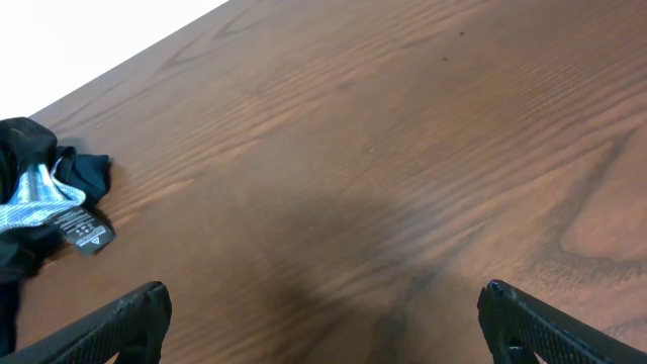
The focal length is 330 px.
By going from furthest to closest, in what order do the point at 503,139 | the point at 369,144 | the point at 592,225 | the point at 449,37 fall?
the point at 449,37 > the point at 369,144 > the point at 503,139 > the point at 592,225

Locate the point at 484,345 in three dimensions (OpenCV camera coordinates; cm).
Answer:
(8.2, 8.4, 16.9)

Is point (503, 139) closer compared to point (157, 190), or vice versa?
point (503, 139)

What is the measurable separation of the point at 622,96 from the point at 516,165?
0.09 m

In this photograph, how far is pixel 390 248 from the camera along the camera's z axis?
214 millimetres

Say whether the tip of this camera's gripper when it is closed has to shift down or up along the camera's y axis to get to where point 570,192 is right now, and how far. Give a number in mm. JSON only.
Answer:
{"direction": "up", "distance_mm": 27}

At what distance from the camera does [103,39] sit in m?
0.50

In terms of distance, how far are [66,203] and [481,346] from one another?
0.36 meters

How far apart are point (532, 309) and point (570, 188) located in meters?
0.16

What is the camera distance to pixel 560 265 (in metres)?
0.18

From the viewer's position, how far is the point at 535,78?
25.4 centimetres

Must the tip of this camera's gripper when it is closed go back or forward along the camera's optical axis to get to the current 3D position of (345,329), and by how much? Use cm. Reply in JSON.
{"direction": "forward", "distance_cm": 9.9}

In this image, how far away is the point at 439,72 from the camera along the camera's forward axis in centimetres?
29.2

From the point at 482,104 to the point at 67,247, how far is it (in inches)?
15.58

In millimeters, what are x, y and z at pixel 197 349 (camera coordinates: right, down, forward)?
(-85, 110, 216)

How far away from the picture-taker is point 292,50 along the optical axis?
15.30 inches

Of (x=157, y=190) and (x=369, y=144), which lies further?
(x=157, y=190)

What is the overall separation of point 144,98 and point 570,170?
470 millimetres

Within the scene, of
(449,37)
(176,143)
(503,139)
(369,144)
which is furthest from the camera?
(176,143)

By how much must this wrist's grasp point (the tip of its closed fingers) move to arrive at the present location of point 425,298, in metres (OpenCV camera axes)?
(0.058, 0.034, 0.095)

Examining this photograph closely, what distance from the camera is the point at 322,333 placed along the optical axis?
0.20 meters

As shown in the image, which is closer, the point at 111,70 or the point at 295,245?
the point at 295,245

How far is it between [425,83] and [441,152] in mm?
79

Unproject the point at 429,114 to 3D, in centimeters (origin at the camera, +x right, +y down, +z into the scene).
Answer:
(8.4, -5.5, 26.7)

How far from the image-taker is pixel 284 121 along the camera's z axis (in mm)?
319

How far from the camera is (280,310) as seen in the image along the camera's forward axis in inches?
8.40

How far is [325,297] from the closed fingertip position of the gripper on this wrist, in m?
0.12
